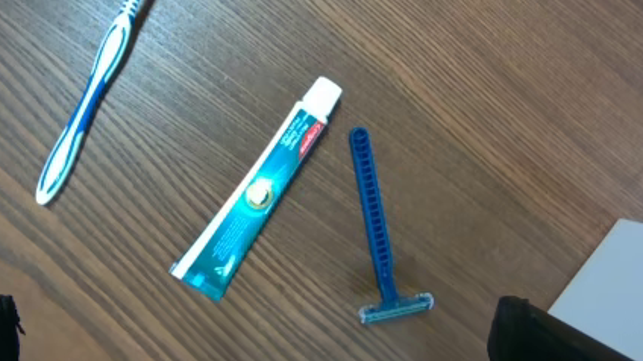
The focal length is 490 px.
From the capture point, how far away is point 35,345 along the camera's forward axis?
0.914 feet

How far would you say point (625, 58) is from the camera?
328 mm

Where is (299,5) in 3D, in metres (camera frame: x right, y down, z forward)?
(-0.013, -0.105, 0.290)

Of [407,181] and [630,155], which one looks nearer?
[407,181]

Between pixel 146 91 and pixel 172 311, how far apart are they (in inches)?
5.19

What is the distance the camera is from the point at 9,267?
27.2cm

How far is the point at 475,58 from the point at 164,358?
262 millimetres

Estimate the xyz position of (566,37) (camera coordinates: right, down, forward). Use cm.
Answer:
(15.1, -9.0, 32.0)

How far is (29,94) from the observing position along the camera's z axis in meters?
0.27

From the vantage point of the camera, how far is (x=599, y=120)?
0.33 m

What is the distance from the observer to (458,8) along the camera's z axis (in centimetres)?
30.7

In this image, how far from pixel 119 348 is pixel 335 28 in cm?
23.2

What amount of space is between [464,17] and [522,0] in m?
0.04

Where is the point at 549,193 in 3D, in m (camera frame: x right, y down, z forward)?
(0.140, 0.007, 0.326)

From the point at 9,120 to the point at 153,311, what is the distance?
0.14 m

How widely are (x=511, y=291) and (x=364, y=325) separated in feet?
0.31

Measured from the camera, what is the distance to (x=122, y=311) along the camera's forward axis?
0.937ft

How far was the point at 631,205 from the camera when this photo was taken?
1.101 feet

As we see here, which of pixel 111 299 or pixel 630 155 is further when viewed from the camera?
pixel 630 155

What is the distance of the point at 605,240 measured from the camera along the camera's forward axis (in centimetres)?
33.1
